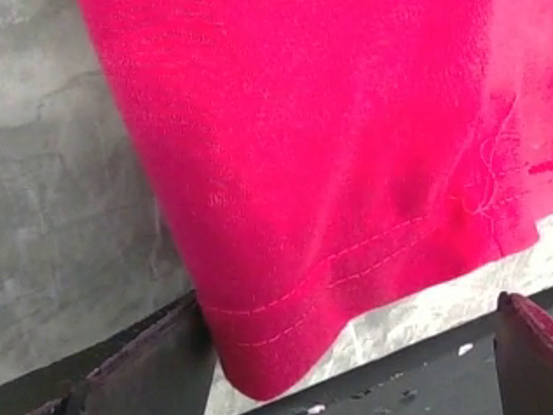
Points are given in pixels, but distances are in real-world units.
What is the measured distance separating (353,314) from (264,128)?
55 millimetres

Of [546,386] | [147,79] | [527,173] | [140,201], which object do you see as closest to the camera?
[546,386]

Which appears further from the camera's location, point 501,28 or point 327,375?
point 327,375

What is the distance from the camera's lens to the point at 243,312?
0.450 feet

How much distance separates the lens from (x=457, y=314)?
199 millimetres

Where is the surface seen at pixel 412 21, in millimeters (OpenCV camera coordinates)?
(28, -38, 136)

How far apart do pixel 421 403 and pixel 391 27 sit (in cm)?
12.2

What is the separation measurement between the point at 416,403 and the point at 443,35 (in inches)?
4.57

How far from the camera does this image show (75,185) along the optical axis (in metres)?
0.132

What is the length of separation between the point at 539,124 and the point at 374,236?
5.6 centimetres

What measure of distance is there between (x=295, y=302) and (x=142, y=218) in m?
0.035

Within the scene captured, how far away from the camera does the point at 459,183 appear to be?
0.158m

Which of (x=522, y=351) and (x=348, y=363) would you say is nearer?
(x=522, y=351)

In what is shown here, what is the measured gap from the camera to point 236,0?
11.8 cm

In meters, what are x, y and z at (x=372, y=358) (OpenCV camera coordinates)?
(0.027, 0.043, 0.190)

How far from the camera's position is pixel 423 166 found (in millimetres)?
150

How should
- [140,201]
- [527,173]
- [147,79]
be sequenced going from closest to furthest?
[147,79]
[140,201]
[527,173]

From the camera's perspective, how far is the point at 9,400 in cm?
9.1

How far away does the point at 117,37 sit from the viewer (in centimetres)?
11.4

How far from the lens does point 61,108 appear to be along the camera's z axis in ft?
0.410

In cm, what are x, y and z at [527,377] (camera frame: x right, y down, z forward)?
(4.2, 2.8, 10.9)

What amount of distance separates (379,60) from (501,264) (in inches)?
3.60

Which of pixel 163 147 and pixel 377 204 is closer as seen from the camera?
pixel 163 147
